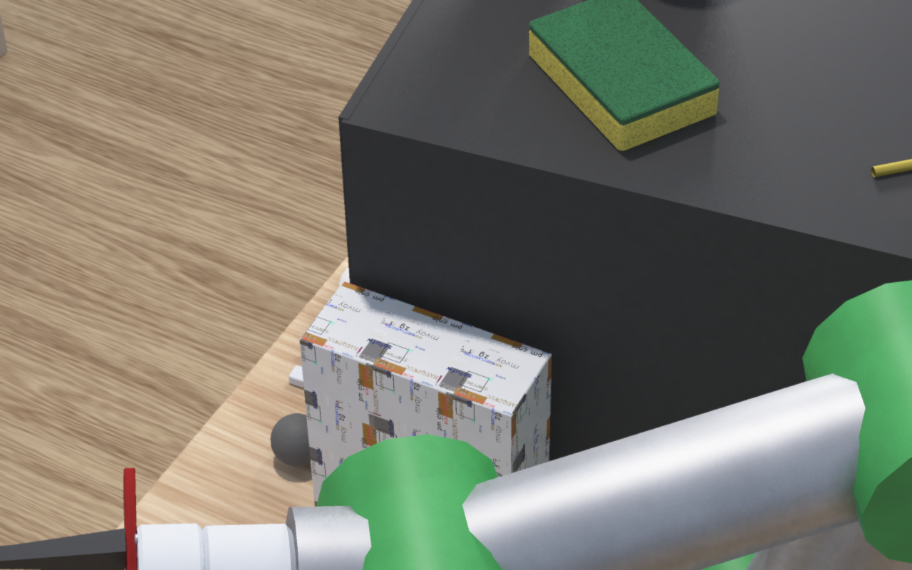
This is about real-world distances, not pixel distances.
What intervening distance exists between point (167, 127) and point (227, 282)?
0.34m

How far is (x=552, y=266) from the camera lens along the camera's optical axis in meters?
1.44

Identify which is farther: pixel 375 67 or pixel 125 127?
pixel 125 127

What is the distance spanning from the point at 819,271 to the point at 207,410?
1573 mm

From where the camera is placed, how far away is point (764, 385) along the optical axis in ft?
4.74

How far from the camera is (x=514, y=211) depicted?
4.655ft

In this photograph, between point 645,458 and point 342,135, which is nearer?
point 645,458

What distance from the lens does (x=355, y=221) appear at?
1479 mm

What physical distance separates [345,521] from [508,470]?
1.105 ft

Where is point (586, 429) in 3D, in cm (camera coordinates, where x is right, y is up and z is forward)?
(9.1, -10.1, 153.8)

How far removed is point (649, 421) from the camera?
4.949 feet

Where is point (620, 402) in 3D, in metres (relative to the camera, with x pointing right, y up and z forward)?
(0.112, -0.080, 1.506)

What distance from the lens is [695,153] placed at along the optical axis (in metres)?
1.39

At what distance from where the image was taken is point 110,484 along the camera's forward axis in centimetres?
274.1

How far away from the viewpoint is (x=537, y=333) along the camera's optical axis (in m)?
1.49

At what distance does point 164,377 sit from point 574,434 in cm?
140.0

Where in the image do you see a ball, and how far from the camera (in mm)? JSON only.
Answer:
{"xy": [291, 440], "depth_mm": 1634}

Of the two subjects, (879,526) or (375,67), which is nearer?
(879,526)
